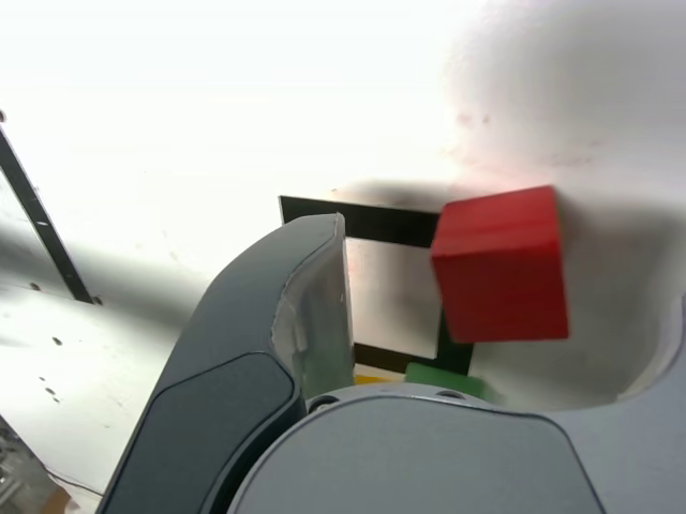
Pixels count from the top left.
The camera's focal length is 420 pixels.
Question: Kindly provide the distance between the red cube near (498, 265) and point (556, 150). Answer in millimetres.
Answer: 48 mm

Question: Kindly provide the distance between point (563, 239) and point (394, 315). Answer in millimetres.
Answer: 88 mm

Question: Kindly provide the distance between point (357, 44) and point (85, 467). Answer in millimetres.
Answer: 652 mm

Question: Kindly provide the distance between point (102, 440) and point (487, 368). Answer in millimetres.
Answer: 464 mm

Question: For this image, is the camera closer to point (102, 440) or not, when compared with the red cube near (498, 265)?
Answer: nope

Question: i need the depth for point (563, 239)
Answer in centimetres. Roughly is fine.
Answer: 16 cm

